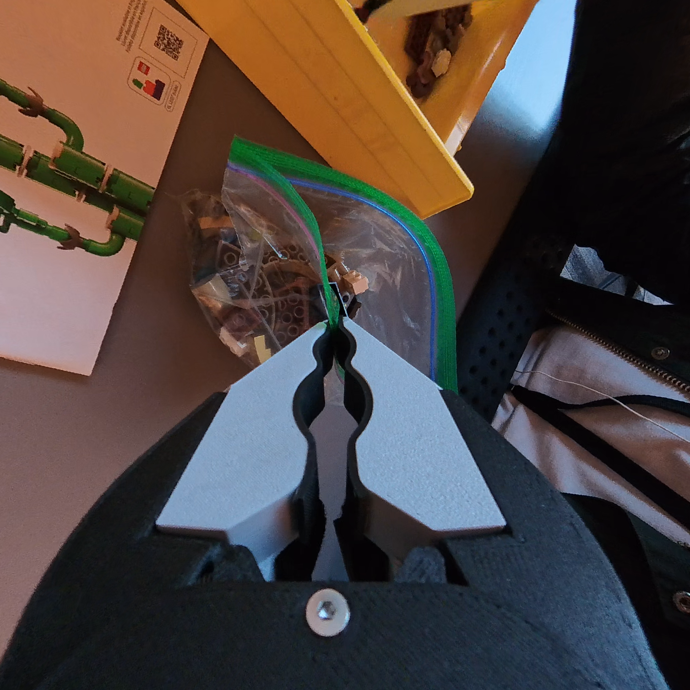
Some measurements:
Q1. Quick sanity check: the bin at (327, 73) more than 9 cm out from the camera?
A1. yes

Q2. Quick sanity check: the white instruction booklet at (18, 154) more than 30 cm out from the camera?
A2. no

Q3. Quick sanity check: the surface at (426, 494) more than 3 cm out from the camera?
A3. yes

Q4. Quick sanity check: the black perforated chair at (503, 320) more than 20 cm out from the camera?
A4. yes

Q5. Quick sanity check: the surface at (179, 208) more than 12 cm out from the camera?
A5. yes

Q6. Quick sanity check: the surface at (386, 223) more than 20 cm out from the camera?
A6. no

